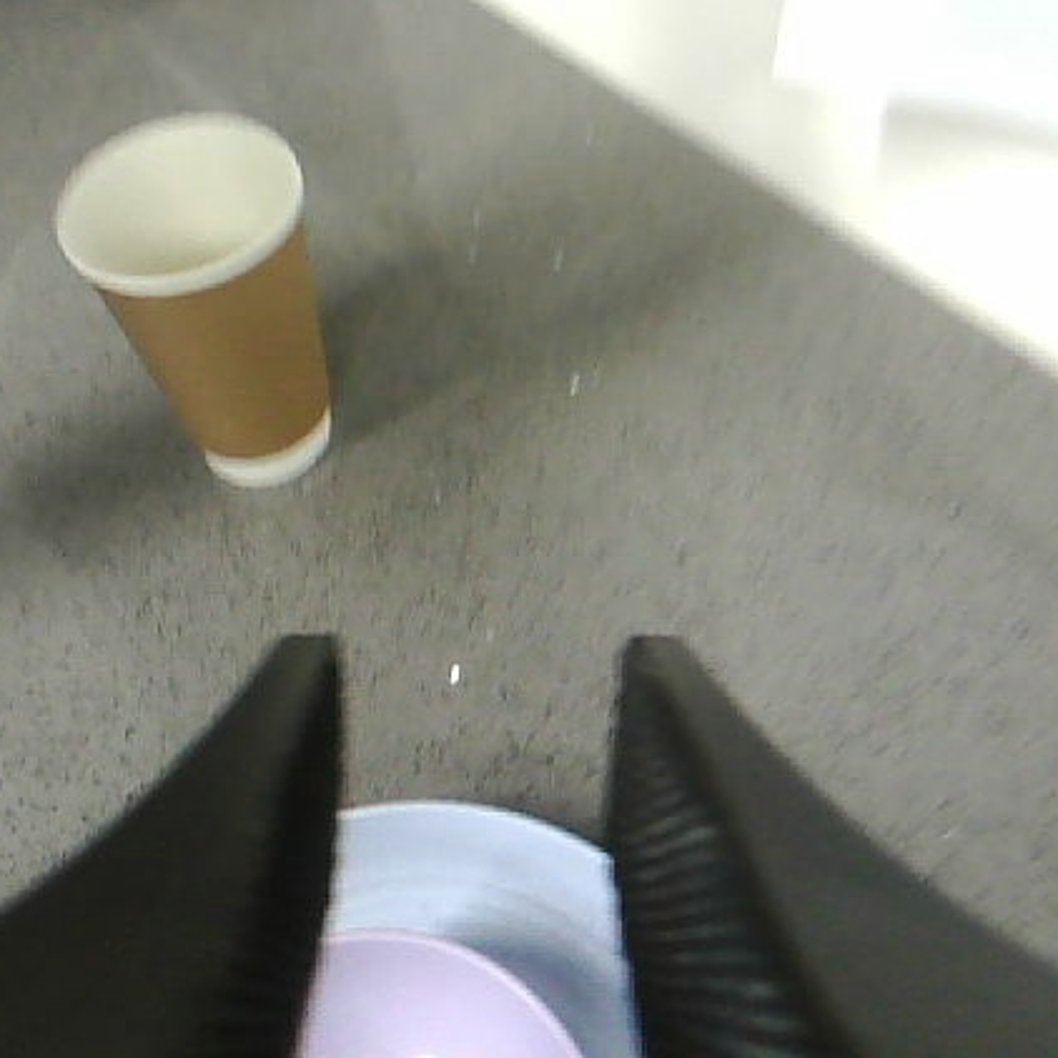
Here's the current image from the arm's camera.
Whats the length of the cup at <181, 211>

13.7 cm

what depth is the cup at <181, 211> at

48.6 cm

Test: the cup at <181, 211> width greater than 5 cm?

yes

